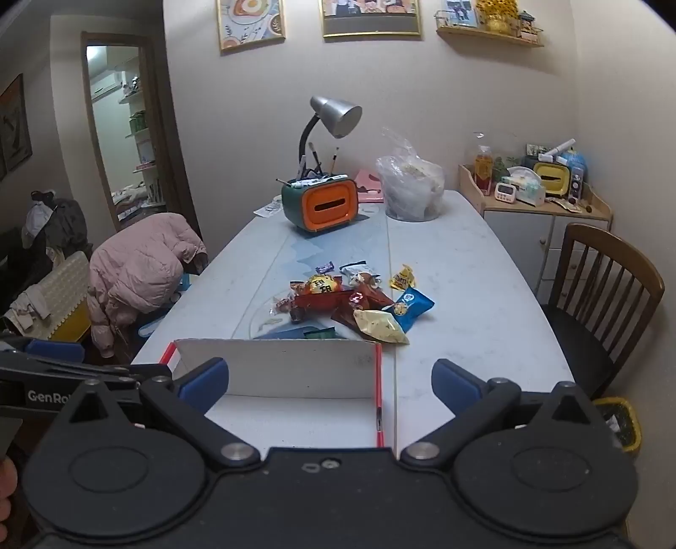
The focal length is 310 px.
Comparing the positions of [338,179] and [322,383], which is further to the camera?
[338,179]

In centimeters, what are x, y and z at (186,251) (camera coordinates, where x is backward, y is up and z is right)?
(-122.9, 15.6, -61.8)

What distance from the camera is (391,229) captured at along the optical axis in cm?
89.9

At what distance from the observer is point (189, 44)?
1.00 meters

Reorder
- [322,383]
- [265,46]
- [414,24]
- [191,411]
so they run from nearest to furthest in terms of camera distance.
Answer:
[191,411], [322,383], [414,24], [265,46]

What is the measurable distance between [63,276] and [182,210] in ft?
5.08

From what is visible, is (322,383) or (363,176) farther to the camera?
(363,176)

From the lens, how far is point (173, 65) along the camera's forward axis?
3.480 ft

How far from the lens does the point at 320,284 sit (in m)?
0.57

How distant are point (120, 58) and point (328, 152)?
2767 millimetres

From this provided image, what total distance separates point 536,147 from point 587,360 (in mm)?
894

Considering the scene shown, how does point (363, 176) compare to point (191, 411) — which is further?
point (363, 176)

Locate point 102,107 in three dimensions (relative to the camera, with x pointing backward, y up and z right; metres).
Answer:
(-2.796, 2.387, -3.044)

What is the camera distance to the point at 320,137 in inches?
47.96

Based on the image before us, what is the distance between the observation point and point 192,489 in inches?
1.67

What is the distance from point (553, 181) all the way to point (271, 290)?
114.7cm

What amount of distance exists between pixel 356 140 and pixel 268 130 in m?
0.39

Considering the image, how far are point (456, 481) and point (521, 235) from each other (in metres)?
1.15

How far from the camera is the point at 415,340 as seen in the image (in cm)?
51.2

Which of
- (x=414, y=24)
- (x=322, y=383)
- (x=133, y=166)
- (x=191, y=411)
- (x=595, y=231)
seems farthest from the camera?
(x=133, y=166)

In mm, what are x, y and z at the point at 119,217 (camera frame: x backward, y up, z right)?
(-2950, 806, -2444)

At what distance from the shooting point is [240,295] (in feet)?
2.22

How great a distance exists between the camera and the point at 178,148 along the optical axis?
2.50 metres
